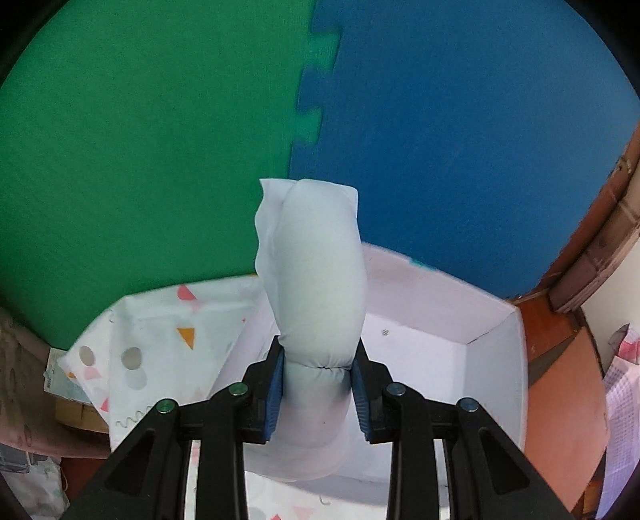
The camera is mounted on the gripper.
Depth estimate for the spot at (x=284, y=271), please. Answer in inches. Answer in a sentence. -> The camera is separated from the spot at (x=284, y=271) by 4 inches.
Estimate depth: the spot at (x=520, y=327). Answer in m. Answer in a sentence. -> From where the picture was taken, the spot at (x=520, y=327) is about 0.23 metres away.
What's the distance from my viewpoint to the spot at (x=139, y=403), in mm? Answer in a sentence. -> The spot at (x=139, y=403) sits 206 millimetres from the camera.
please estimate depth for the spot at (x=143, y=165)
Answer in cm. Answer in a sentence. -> The camera is separated from the spot at (x=143, y=165) by 17 centimetres.
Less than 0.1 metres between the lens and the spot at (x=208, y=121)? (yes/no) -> no
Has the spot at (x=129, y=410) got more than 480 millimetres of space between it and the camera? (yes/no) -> no
